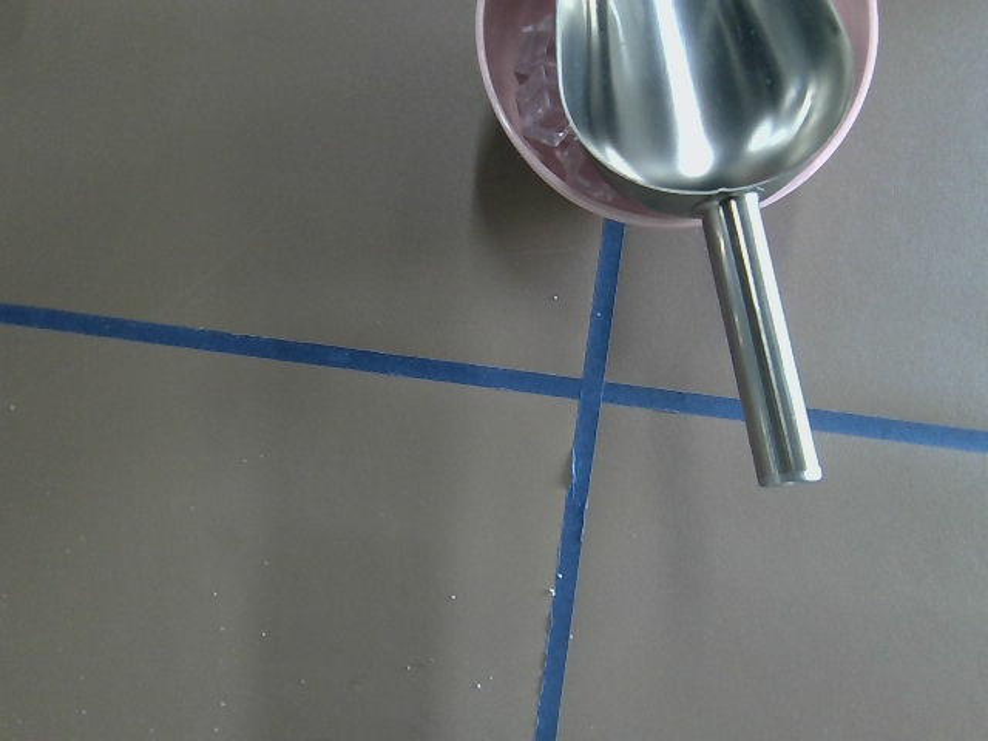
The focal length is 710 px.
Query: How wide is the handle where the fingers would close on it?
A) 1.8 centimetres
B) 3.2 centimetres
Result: A
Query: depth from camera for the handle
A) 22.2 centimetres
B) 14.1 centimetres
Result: A
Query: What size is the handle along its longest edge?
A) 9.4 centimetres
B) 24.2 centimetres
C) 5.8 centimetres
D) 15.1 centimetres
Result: A
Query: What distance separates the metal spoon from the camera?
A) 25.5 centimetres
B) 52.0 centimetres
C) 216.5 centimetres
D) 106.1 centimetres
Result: A
